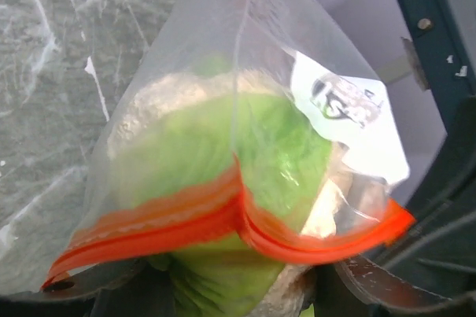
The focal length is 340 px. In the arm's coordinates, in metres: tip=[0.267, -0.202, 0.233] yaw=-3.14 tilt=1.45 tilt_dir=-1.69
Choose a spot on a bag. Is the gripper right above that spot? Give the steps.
Bag: pixel (248, 164)
Where the gripper would land: (251, 226)
Error right in the image ≈ -0.045 m
Error up in the image ≈ -0.011 m (as if seen from straight overhead; perspective puts the point's pixel above the landing spot)
Image right, in the arm's axes = (cos(yaw), sin(yaw)) = (cos(-3.14), sin(-3.14)) = (-1.000, -0.002)
Image up, in the arm's axes = (-sin(yaw), cos(yaw)) = (0.002, -1.000)
Move = error right × image right + error up × image up = -0.045 × (-1.000, -0.002) + (-0.011) × (0.002, -1.000) = (0.045, 0.011) m
Target = tip + move = (0.267, -0.202) + (0.045, 0.011) = (0.312, -0.191) m
Length of the move = √(0.045² + 0.011²) = 0.046 m
Lined up (within 0.02 m)? 0.046 ≥ 0.02, so no
